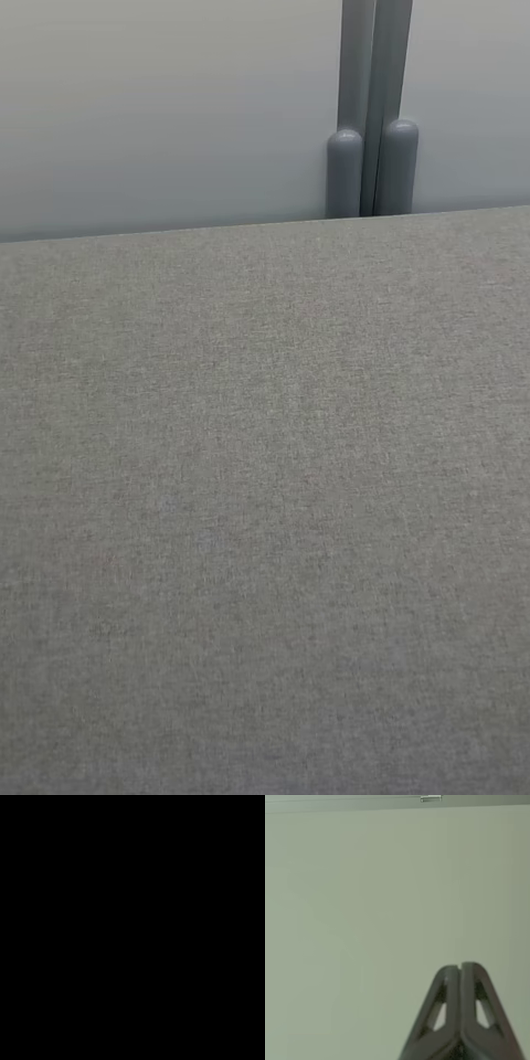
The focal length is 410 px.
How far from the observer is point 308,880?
0.793 metres

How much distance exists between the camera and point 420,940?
2.780 feet

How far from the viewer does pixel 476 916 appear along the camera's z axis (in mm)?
815

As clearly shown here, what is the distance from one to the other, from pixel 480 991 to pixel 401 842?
675 millimetres

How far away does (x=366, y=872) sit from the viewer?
78.1 centimetres

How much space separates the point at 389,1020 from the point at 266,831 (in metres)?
0.483

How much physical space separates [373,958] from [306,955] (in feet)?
0.449

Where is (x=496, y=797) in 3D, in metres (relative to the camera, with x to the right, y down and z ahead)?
(0.170, -0.223, 0.699)

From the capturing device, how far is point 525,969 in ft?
2.861

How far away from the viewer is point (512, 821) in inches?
28.22

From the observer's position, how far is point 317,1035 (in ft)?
3.235

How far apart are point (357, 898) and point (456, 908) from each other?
0.194 m

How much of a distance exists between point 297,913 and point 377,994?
248 mm

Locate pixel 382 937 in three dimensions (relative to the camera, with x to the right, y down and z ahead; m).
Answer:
(-0.028, 0.021, 0.849)

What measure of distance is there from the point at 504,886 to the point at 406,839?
206 millimetres

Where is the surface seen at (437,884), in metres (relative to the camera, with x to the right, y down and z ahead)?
(0.078, -0.082, 0.784)

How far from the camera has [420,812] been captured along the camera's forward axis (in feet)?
2.364

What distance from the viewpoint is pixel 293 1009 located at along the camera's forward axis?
0.951 meters
